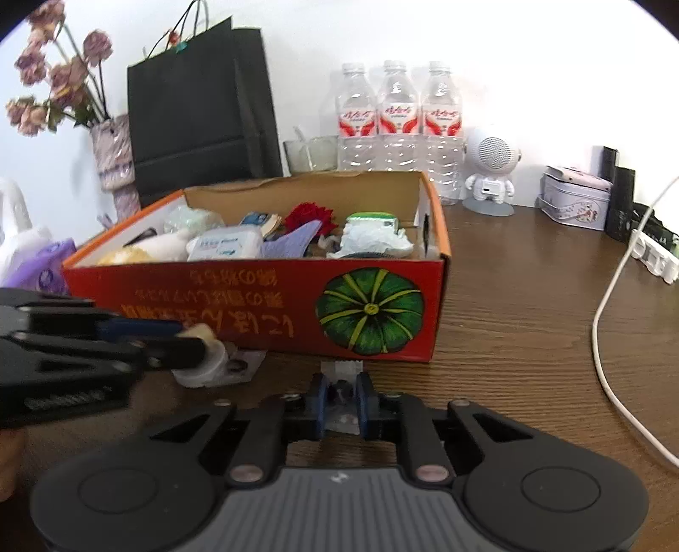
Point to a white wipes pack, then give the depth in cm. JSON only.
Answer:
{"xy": [225, 246], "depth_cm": 24.5}

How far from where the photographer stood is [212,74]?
340mm

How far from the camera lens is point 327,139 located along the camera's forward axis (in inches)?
18.15

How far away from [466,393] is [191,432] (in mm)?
146

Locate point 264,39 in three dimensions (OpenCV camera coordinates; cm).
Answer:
(-13.0, -45.4, 38.2)

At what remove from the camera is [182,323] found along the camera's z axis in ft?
0.675

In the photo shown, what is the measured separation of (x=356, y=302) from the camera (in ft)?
0.547

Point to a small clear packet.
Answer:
[342, 384]

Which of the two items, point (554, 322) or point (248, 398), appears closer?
point (248, 398)

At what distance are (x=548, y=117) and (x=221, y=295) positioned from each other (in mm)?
530

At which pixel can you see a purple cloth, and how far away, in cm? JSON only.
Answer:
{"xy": [293, 242], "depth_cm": 27.8}

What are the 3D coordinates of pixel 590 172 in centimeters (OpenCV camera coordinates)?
(42.8, -22.9, 37.7)

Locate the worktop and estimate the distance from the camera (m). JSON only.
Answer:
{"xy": [509, 306], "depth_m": 0.229}

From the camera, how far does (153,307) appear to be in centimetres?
20.3

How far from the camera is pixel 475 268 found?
28.2cm

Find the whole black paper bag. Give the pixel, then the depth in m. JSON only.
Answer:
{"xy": [200, 106], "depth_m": 0.372}

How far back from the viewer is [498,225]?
374 mm

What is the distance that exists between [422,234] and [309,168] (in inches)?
10.41

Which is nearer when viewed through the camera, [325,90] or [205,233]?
[205,233]

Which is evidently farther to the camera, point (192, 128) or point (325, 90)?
point (325, 90)

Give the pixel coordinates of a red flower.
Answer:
(309,215)

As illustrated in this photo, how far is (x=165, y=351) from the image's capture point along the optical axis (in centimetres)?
14.4

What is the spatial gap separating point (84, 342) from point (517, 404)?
224 millimetres
